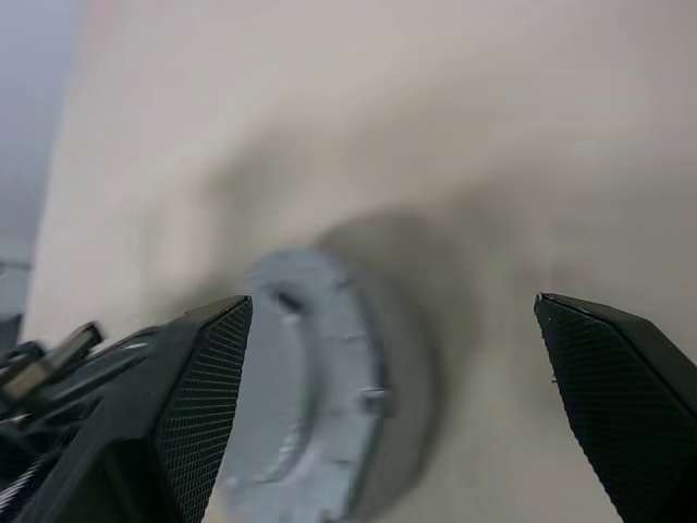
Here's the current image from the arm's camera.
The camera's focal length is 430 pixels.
Give me the direct distance from point <490, 437> to point <27, 365>.
A) 7.9 cm B) 15.6 cm
B
Which sits in front relative to the camera, point <465, 229> or point <622, 491>?
A) point <465, 229> B) point <622, 491>
B
farther from camera: point <27, 365> or point <278, 463>?
A) point <278, 463> B) point <27, 365>
B
How far does point <261, 239> lie from the point of view of this shot?
A) 21.5 cm B) 11.5 cm
A
Please estimate how far point <261, 239> lies from point <465, 229>.
A) 11.0 cm B) 17.3 cm
A
Measure the straight-line distance from point <278, 463> to point <622, 491>.
A) 8.1 cm B) 13.3 cm
A
